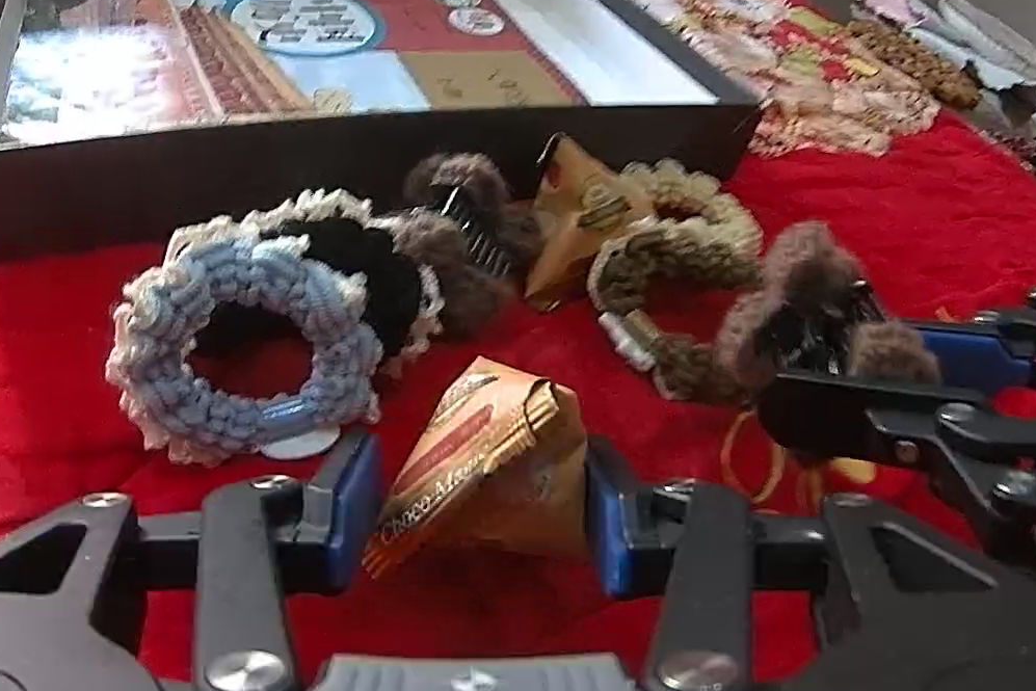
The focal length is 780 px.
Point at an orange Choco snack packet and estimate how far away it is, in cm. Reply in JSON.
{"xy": [486, 482], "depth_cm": 13.1}
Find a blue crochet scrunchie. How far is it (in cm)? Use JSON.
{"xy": [247, 349], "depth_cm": 21.3}
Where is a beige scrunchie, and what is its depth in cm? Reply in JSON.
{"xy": [676, 253], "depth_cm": 24.9}
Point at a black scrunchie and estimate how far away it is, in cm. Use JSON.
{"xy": [357, 265], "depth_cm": 19.6}
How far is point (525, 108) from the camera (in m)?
0.270
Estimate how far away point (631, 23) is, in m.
0.400
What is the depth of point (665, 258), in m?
0.247
